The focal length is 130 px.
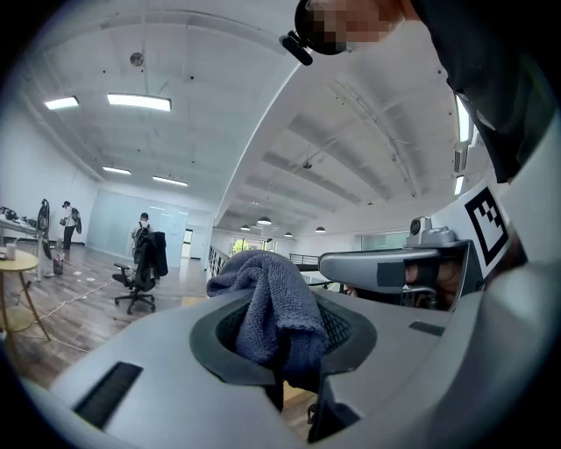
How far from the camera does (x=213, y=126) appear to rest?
2387 mm

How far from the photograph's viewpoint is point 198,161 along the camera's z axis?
3.622 metres

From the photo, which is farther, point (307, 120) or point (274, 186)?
point (274, 186)

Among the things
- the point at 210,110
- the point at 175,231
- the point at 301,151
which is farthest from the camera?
the point at 175,231

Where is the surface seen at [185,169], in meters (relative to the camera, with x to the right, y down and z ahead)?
(-3.405, -2.000, 3.991)

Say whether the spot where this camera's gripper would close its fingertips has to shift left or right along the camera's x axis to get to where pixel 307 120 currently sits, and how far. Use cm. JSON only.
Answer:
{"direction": "right", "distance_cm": 52.9}

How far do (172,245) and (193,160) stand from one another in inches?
120.08

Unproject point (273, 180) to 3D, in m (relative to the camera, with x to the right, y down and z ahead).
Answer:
(-0.242, -1.639, 4.694)

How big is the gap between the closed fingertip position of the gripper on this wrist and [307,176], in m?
4.521

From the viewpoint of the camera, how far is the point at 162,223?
12.775ft

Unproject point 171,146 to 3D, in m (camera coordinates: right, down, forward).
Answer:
(-3.063, -2.238, 2.790)

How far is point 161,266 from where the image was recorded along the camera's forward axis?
147.8 cm

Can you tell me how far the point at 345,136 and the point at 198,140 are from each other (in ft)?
11.645

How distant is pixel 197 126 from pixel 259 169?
7.209 feet

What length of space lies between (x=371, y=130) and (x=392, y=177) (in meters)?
2.473

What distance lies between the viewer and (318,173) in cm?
412.6

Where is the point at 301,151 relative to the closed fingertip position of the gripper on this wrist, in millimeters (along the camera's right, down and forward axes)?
(573, -1975, 3053)

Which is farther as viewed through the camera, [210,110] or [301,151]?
[301,151]

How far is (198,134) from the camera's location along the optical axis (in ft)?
8.415

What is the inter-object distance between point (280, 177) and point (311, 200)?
2.149 metres

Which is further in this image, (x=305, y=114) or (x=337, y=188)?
(x=337, y=188)

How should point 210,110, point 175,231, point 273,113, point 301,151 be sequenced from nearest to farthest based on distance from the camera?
point 273,113
point 210,110
point 301,151
point 175,231

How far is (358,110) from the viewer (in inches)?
61.07

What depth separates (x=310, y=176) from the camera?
426.4 cm

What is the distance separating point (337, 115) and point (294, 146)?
130.9 cm

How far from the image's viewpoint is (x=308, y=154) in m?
3.257
